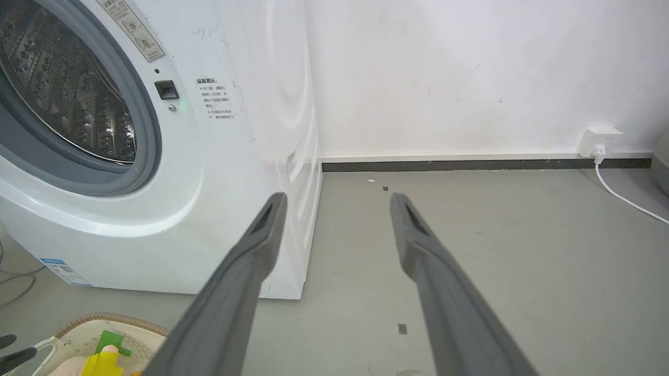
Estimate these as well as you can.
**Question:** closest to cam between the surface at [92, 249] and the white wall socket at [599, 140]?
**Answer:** The surface at [92, 249]

